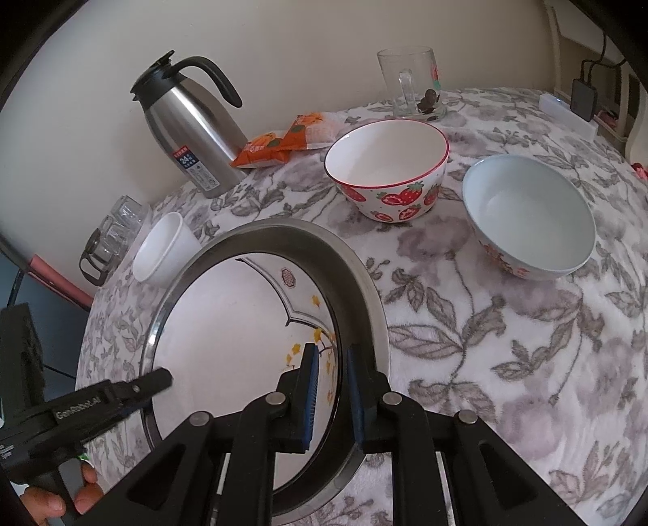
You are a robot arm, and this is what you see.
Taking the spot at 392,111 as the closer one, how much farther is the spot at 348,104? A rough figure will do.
7 cm
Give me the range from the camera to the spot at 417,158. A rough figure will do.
23 cm
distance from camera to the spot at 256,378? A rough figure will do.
17 cm
